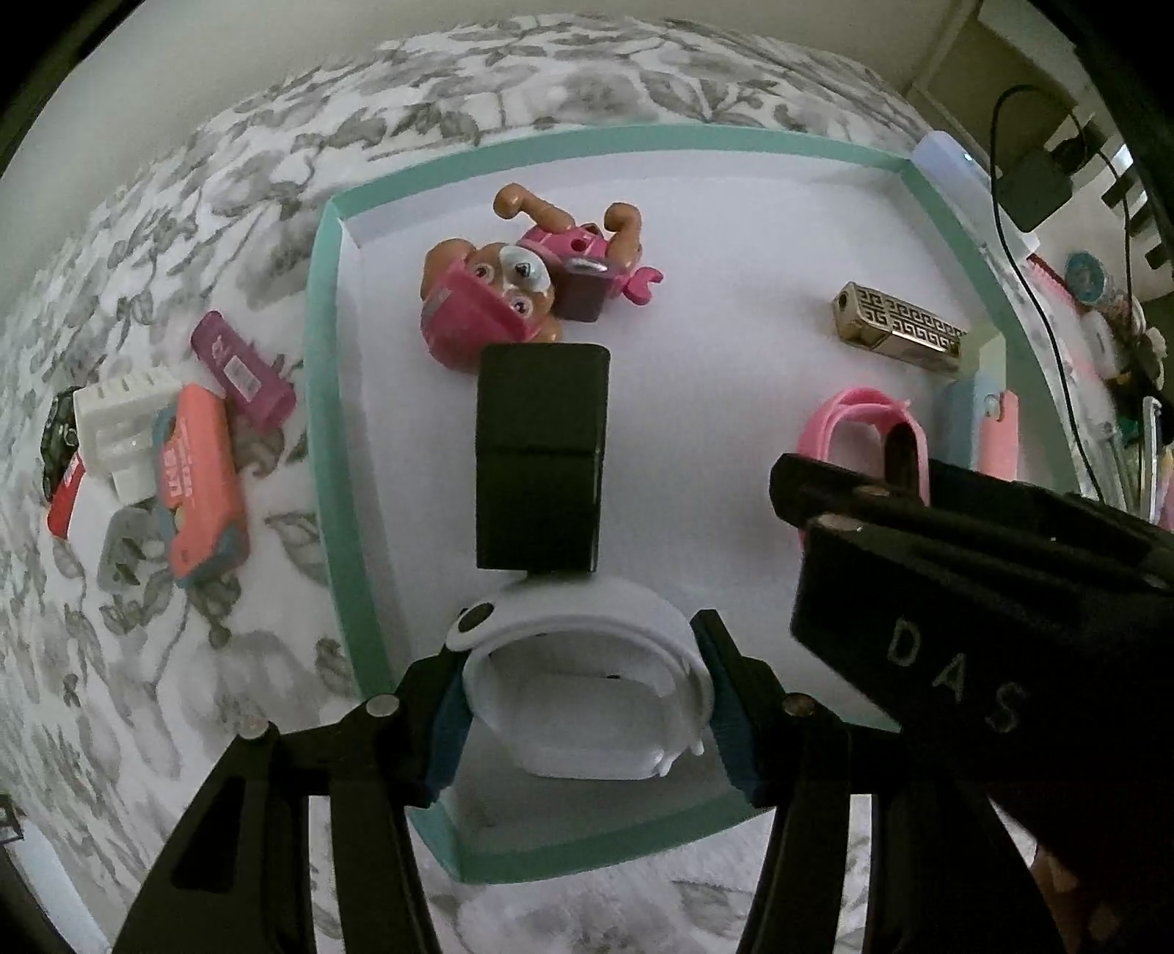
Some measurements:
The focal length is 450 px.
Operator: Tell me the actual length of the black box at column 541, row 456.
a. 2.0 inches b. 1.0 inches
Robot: a
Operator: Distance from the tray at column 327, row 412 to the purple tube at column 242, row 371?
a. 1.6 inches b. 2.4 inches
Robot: b
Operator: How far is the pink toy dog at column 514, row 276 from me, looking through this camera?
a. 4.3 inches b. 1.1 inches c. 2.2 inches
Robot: a
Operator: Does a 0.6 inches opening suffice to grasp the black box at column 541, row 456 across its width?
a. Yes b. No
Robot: b
